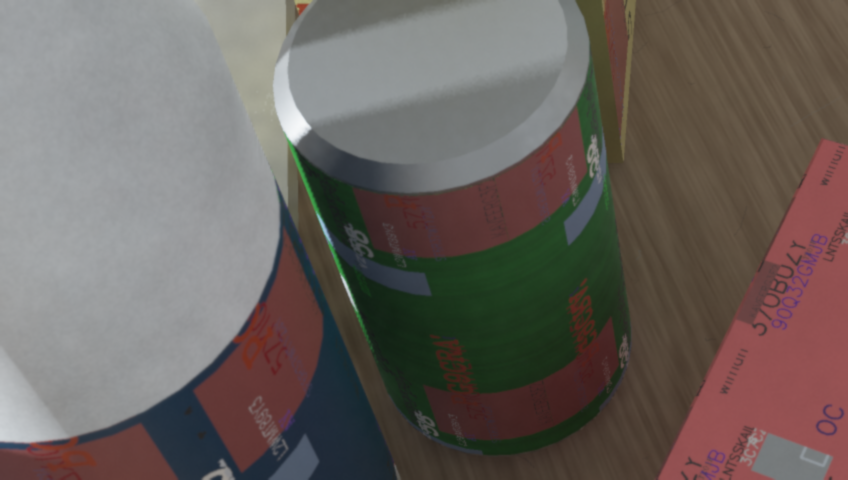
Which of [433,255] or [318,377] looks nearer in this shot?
[318,377]

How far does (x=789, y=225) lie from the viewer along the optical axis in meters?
0.36

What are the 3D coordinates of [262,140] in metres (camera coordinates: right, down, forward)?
(-0.046, -0.028, 0.484)

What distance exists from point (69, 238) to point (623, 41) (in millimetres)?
255

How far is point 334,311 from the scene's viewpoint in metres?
0.46

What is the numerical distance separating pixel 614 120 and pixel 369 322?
0.10m

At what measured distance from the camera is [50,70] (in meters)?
0.23

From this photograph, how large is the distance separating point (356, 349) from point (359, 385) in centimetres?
10.0

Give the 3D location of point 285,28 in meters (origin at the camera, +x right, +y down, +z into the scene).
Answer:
(-0.041, -0.063, 0.507)

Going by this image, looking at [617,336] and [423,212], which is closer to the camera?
[423,212]

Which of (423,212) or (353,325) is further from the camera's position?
(353,325)

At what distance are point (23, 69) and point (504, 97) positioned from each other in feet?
0.41

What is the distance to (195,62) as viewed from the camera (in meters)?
0.26

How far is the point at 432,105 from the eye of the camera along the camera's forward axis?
0.34 m

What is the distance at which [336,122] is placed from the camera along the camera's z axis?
0.34 m

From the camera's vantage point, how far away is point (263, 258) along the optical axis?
284 mm

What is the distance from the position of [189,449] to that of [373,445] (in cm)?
7.4

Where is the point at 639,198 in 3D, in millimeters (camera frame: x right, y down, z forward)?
(59, -11, 465)

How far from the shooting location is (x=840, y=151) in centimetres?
36.9

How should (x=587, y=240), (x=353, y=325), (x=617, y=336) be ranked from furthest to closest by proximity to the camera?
(x=353, y=325) > (x=617, y=336) > (x=587, y=240)

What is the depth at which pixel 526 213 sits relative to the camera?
34.5 centimetres

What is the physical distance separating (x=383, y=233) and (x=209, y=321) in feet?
0.26

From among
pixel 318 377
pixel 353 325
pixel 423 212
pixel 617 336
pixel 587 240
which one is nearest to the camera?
pixel 318 377
